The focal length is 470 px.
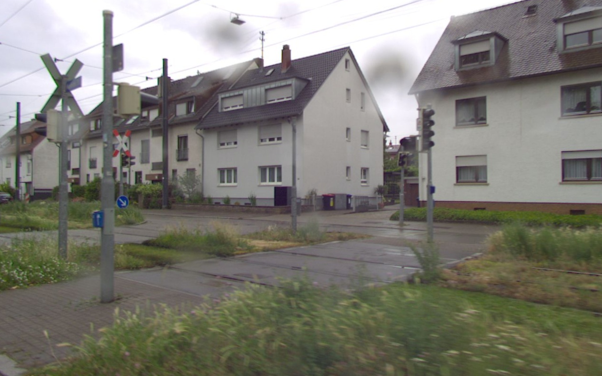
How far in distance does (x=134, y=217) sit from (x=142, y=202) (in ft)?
53.0

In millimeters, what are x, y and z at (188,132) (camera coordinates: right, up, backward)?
(-9145, 4413, -38457)

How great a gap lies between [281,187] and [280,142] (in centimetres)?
508

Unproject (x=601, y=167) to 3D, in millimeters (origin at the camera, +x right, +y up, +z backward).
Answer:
(12573, 824, -19408)

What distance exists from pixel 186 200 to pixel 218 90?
31.2ft

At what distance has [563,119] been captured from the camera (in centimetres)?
1998

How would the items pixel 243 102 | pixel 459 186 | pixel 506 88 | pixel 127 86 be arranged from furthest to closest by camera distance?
1. pixel 243 102
2. pixel 459 186
3. pixel 506 88
4. pixel 127 86

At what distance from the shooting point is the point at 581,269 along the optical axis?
8619mm

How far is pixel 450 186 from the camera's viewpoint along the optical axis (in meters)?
23.5

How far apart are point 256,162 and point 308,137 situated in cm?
463

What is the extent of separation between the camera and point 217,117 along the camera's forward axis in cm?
3642

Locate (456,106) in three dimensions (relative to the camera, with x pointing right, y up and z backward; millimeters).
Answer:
(7791, 3988, -23390)

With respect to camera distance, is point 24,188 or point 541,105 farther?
point 24,188

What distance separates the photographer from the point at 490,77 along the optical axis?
71.6ft

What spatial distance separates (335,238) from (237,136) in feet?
70.1

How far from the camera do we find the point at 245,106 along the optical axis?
34.8 meters

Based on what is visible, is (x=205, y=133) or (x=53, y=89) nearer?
(x=53, y=89)

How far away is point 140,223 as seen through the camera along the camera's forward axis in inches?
851

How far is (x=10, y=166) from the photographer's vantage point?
2587 inches

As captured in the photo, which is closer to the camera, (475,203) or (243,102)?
(475,203)

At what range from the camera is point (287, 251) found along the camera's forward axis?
11.8m

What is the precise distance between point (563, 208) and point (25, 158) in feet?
206

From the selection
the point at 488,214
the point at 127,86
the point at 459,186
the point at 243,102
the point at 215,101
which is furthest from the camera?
the point at 215,101
